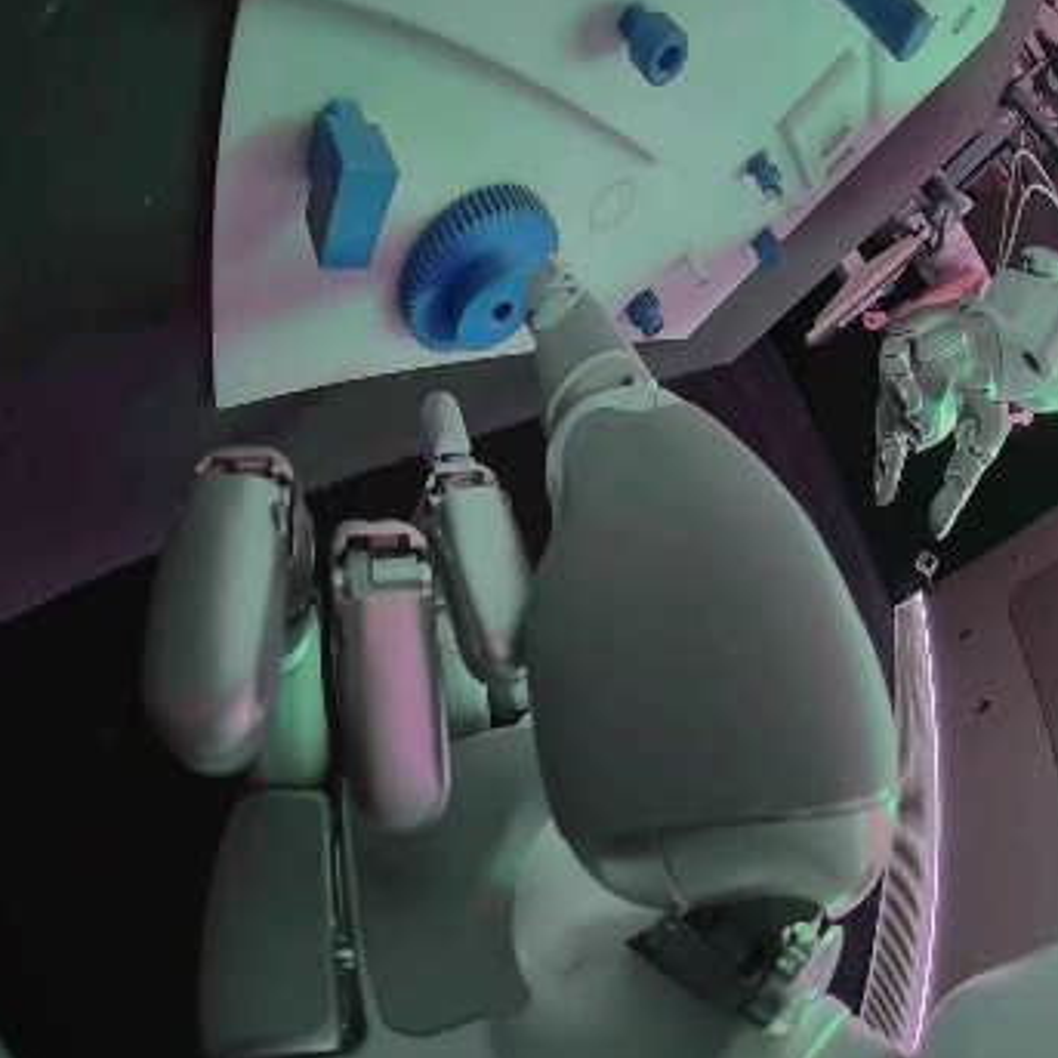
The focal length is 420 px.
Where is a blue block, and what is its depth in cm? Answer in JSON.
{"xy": [350, 183], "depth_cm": 6.5}
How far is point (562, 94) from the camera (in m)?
0.089
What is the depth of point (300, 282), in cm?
10.3
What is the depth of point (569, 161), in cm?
12.6
